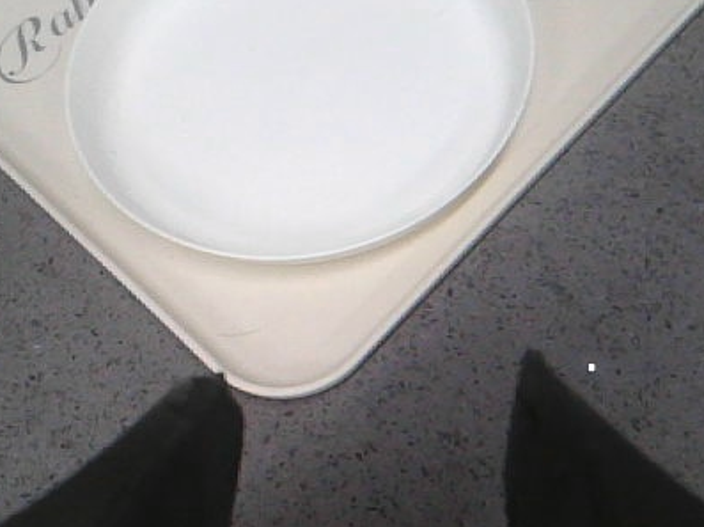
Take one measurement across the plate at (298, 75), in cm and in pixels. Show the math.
Real span ≈ 18.4 cm
Opposite edges: (68, 74), (531, 74)
Span in pixels = 531 - 68 = 463 px
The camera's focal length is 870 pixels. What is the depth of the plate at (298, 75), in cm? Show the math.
Distance = focal length * real span / span in pixels = 870 * 18.4 / 463 = 34.6 cm
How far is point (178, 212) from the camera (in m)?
0.33
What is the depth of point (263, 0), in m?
0.38
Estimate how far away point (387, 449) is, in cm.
28.3
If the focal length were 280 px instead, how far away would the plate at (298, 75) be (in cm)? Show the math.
Distance = focal length * real span / span in pixels = 280 * 18.4 / 463 = 11.1 cm
